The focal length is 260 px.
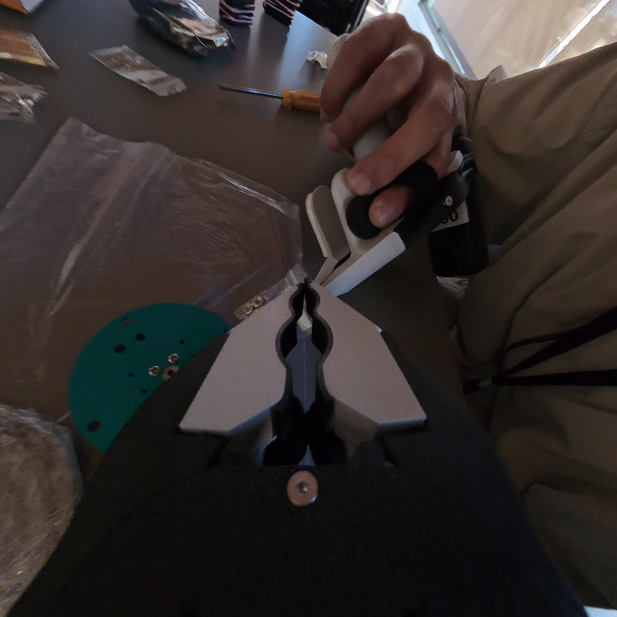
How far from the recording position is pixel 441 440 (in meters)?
0.062

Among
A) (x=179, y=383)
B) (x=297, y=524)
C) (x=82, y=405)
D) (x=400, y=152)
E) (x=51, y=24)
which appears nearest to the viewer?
(x=297, y=524)

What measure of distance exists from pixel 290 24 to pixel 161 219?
1.526 ft

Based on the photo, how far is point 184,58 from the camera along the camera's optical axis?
263 mm

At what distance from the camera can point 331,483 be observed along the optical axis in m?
0.051

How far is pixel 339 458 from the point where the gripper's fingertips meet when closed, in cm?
10.3

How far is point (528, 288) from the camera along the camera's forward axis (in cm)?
28.0

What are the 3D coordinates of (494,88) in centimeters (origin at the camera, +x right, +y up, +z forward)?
(20.8, 24.5, 28.9)

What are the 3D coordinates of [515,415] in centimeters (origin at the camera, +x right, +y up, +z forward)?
(22.2, -11.5, 27.8)

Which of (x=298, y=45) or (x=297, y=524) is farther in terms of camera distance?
(x=298, y=45)

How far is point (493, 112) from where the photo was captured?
290 millimetres

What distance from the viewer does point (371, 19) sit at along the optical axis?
0.486 feet

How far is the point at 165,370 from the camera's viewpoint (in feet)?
0.440

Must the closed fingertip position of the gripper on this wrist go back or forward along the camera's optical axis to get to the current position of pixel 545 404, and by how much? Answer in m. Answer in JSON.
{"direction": "forward", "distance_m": 0.094}

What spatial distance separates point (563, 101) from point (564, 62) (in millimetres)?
37

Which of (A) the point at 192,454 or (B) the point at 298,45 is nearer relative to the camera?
(A) the point at 192,454

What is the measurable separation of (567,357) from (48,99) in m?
0.465

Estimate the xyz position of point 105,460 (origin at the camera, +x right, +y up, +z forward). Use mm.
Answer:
(-45, -34, 58)

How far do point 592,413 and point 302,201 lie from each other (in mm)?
303

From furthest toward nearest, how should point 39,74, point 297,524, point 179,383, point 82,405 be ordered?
point 39,74 > point 82,405 > point 179,383 > point 297,524

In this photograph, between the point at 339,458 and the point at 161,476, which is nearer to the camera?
the point at 161,476

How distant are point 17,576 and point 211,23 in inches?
17.21

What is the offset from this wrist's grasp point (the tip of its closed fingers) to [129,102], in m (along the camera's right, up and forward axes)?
(-0.144, 0.152, 0.056)

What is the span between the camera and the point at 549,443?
0.238 m

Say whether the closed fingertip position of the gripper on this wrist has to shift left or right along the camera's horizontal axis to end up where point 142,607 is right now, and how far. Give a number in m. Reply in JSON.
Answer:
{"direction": "left", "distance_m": 0.024}

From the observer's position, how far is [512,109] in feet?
0.919

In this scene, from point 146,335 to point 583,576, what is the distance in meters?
0.386
